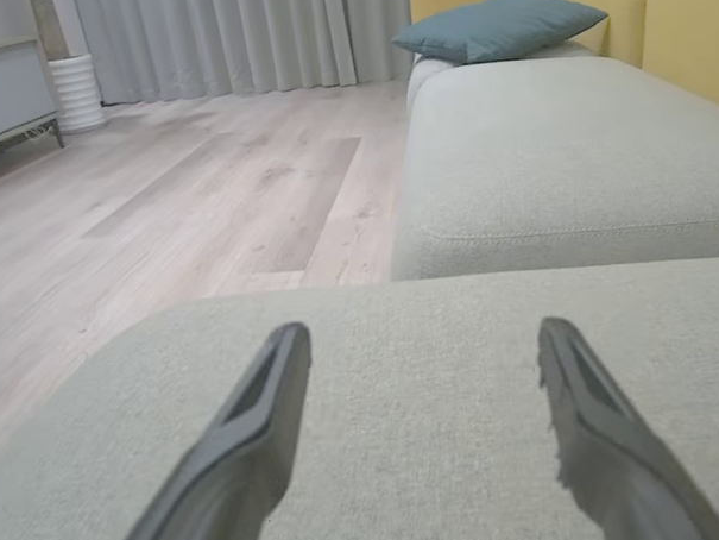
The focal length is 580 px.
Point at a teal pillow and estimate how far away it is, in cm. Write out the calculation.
Pixel: (497, 29)
Opposite edges: (416, 52), (588, 6)
Size in pixels = √((588 - 416)² + (52 - 6)²) = 178 px
True size ≈ 52.5 cm
Distance from the camera = focal length × true size / size in pixels = 580 × 52.5 / 178 = 171.1 cm
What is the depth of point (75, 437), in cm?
34.7
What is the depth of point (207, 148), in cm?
248.3
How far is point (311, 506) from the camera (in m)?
0.27
